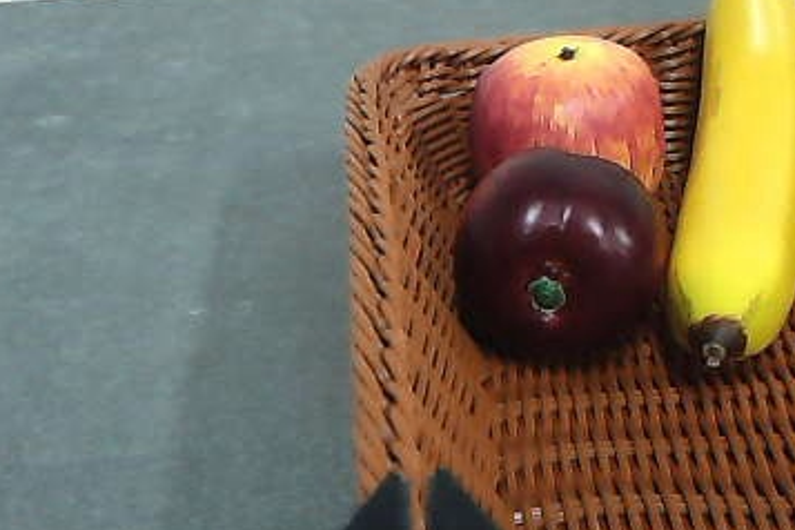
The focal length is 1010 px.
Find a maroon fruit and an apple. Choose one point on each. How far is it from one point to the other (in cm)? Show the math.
Maroon fruit: pixel (560, 257), depth ≈ 29.0 cm
Apple: pixel (568, 92), depth ≈ 33.2 cm
Difference in the image plane ≈ 5.5 cm
Depth difference = 33.2 − 29.0 = 4.2 cm
Distance = √(difference in the image plane² + depth difference²) = √(5.5² + 4.2²) = 6.9 cm
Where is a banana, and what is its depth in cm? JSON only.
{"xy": [738, 252], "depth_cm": 29.3}
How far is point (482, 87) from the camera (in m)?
0.353
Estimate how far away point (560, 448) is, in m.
0.286
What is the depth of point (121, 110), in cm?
52.6
